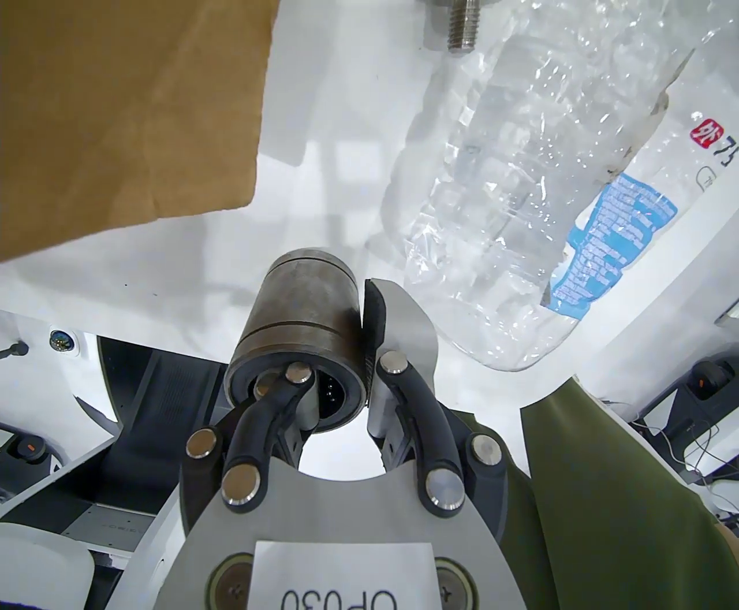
Compare the threaded bolt at pixel [461, 25] with the spot at pixel [267, 197]: which one is closer to the camera? the threaded bolt at pixel [461, 25]
depth of the spot at pixel [635, 284] 14.9 centimetres
Is the spot at pixel [273, 103] less than 22 centimetres away from where the picture was taken? yes
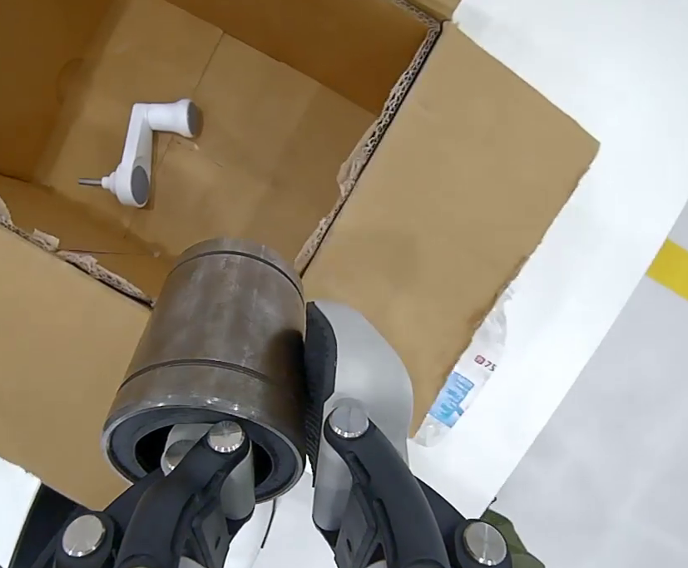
Compare the spot at pixel [607, 481] with the spot at pixel [627, 59]: which one is closer to the camera? the spot at pixel [627, 59]
depth of the white crank handle at pixel [143, 148] 36.5 centimetres
Is the spot at pixel [271, 12] less than 50 centimetres away from where the picture was taken? yes
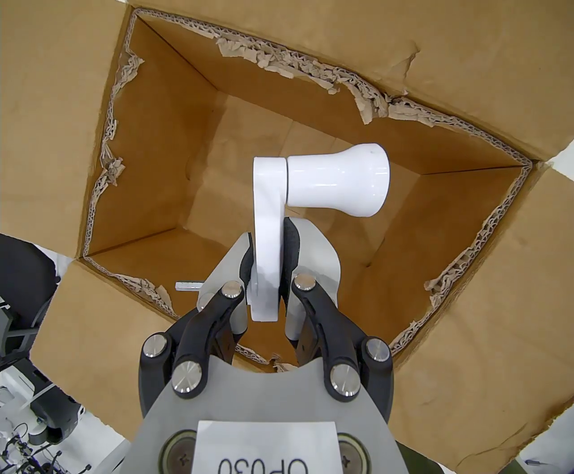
Compare the spot at pixel [364, 58] with the spot at pixel [147, 206]: which one is closer to the camera? the spot at pixel [364, 58]
depth of the white crank handle at pixel [314, 183] 9.5 centimetres
Is the spot at pixel [269, 7] less than 20 centimetres away from where the picture was taken? yes
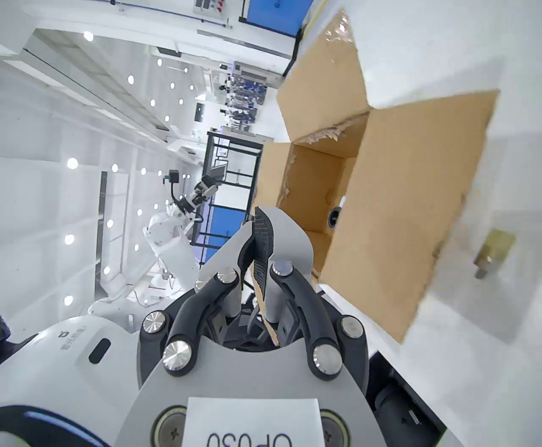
Compare the spot at pixel [174, 76] with the box at pixel [381, 202]: which one is closer to the camera? the box at pixel [381, 202]
depth of the spot at pixel [276, 289] 8.2 centimetres
Is the spot at pixel [136, 172] less than 200 centimetres away from where the picture was taken? no
